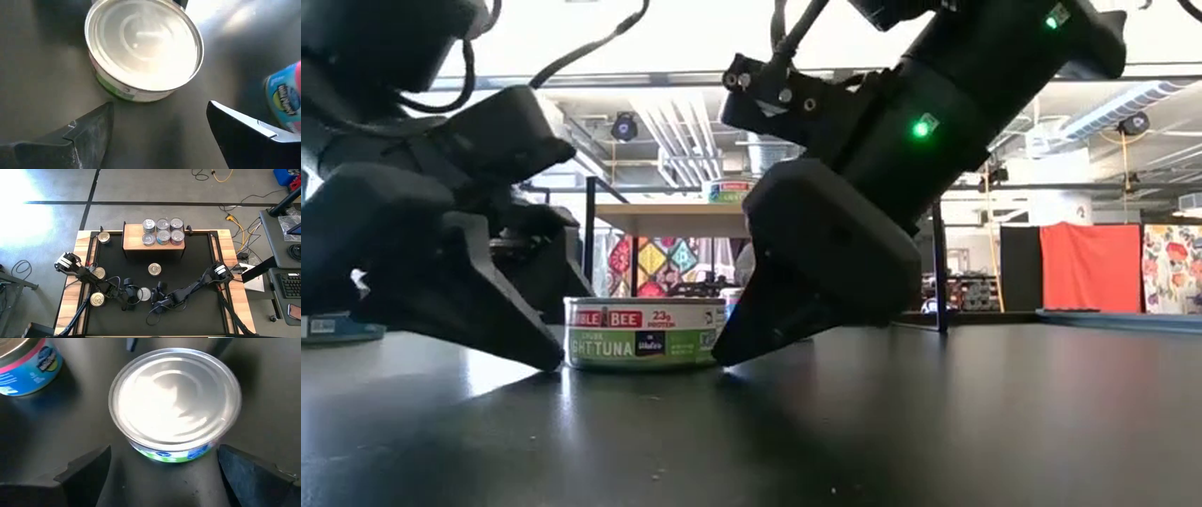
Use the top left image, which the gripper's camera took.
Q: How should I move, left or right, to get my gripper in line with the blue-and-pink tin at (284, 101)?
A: Right.
